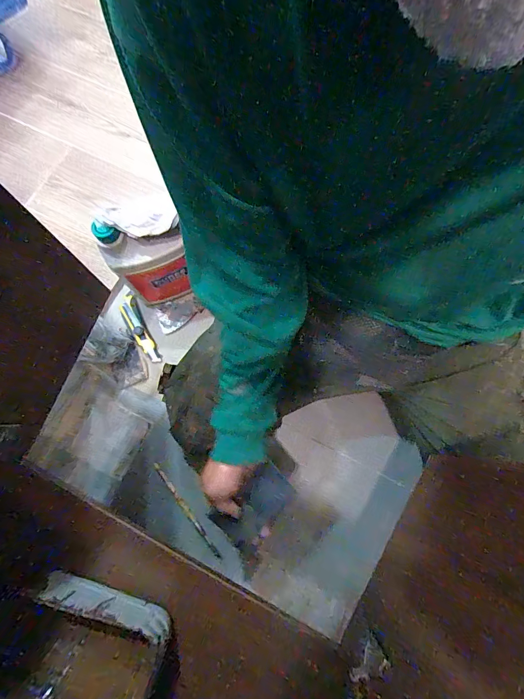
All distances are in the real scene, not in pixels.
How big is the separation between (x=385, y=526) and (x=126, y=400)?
571mm

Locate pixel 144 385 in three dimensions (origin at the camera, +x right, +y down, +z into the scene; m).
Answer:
(-0.251, 0.078, 0.729)

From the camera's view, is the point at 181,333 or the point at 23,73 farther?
the point at 23,73

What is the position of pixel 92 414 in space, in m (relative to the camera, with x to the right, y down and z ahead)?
(-0.347, 0.132, 0.698)

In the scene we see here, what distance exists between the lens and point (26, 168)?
37.15 inches

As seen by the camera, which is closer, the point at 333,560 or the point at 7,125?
the point at 333,560

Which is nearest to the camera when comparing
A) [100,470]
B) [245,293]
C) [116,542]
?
[245,293]

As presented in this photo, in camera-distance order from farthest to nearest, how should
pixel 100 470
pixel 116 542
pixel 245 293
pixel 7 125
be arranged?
1. pixel 7 125
2. pixel 100 470
3. pixel 116 542
4. pixel 245 293

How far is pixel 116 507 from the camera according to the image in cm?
63.4

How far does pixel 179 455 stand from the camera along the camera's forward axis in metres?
0.69

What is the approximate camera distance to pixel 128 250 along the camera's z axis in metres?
0.59

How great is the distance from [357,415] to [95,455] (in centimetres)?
53.6

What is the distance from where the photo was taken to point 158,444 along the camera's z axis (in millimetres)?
702

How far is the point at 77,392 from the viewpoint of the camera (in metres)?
0.69

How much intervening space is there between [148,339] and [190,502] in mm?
345

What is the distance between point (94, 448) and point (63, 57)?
1.15 m

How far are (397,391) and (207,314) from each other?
1.447ft

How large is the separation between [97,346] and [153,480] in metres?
0.29

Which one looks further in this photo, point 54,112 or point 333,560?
point 54,112

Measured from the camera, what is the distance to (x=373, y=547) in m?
0.63

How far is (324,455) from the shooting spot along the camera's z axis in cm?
68.0

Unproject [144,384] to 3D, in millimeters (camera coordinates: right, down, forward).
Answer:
(-252, 75, 730)

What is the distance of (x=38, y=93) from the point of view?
3.131ft
